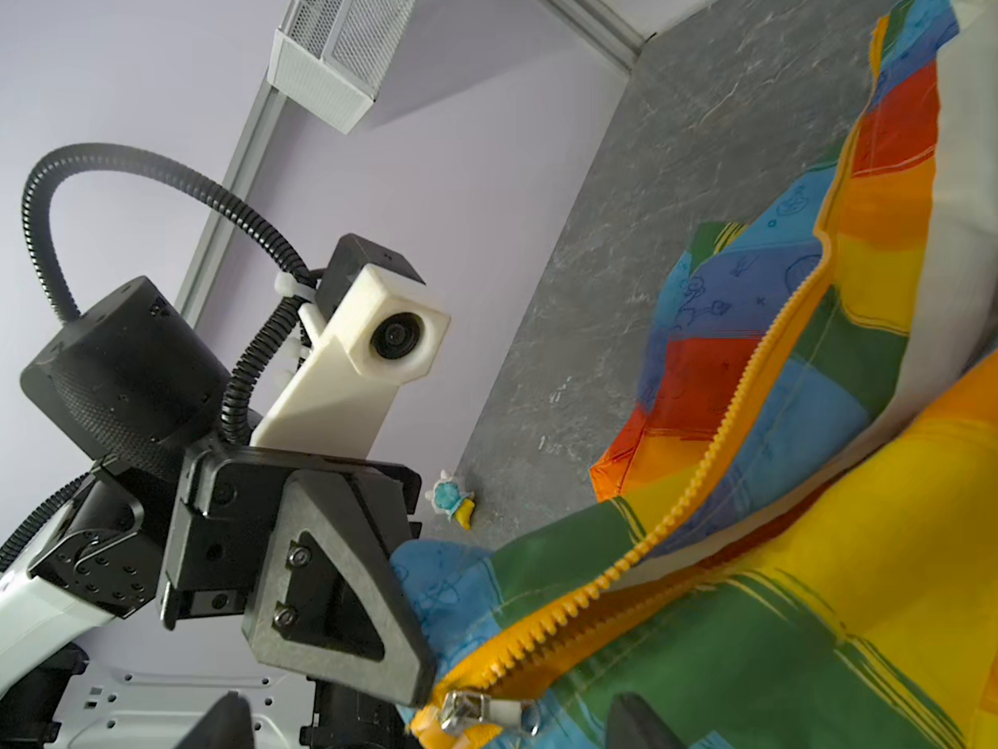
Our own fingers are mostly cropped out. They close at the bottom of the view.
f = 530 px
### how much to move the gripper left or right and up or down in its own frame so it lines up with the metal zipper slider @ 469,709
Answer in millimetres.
right: 13 / down: 39

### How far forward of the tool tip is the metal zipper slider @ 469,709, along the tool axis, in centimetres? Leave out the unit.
3

